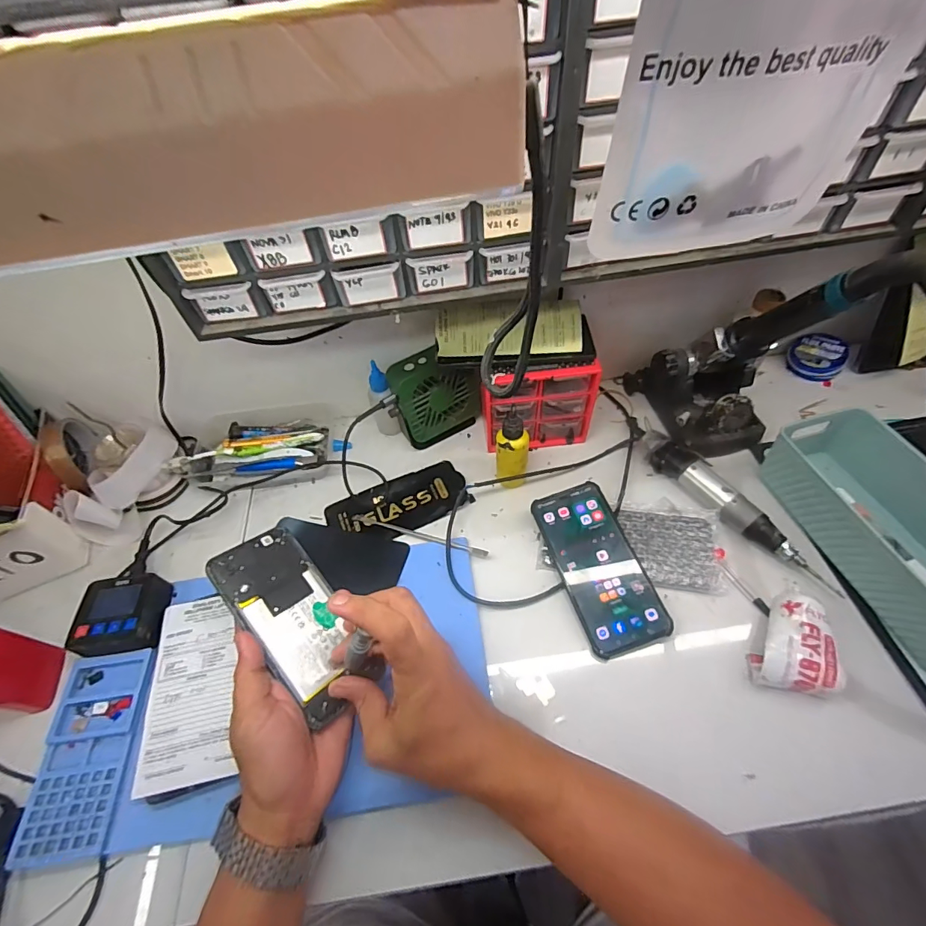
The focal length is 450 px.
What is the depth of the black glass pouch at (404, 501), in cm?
52.5
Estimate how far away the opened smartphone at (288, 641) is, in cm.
37.8
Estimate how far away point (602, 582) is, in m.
0.444
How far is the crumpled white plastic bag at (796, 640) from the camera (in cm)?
39.7
